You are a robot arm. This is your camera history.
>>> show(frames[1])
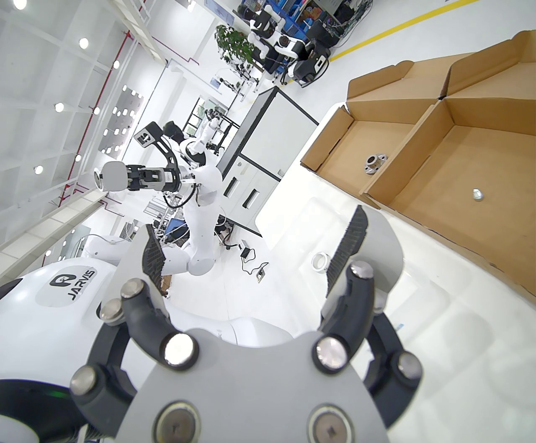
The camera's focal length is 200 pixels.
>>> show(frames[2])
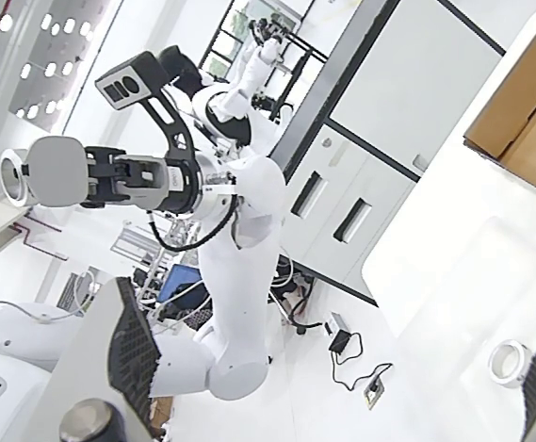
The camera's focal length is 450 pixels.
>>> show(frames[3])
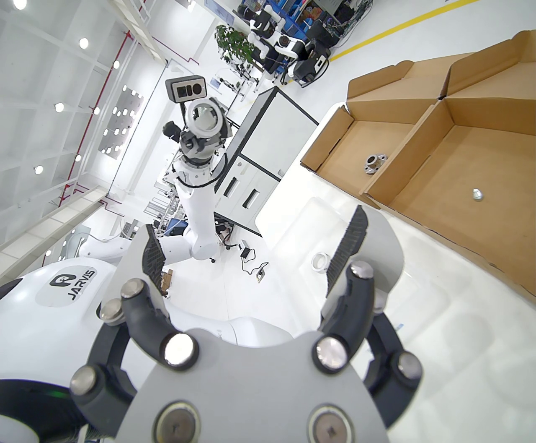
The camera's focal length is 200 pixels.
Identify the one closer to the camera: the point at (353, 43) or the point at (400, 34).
the point at (400, 34)
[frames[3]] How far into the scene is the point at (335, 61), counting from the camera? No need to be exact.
2.7 m
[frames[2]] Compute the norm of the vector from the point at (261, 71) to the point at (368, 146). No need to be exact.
0.9 m
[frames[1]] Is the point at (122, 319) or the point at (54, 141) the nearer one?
the point at (122, 319)
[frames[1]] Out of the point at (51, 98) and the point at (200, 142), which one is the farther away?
the point at (51, 98)
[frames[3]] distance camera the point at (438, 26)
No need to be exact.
1.4 m
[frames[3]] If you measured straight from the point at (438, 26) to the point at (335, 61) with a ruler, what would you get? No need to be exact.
1.6 m
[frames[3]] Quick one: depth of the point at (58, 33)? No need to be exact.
2.7 m
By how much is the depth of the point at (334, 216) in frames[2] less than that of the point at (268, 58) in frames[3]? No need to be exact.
1.7 m
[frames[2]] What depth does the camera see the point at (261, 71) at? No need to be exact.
1.8 m
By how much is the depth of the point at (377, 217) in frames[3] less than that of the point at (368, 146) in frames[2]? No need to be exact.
0.9 m
